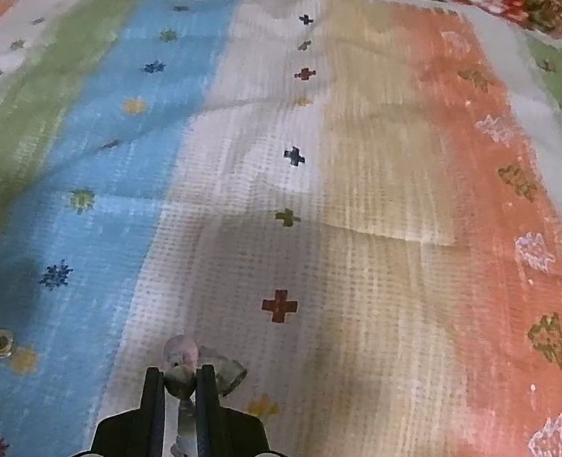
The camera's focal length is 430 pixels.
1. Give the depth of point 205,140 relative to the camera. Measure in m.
roughly 0.313 m
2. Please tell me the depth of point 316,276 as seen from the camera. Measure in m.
roughly 0.252 m
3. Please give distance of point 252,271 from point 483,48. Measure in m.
roughly 0.426 m
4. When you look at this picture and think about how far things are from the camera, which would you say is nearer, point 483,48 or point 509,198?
point 509,198
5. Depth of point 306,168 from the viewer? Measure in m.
roughly 0.303 m
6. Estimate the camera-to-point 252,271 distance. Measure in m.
roughly 0.252 m
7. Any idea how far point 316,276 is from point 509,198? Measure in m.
roughly 0.184 m
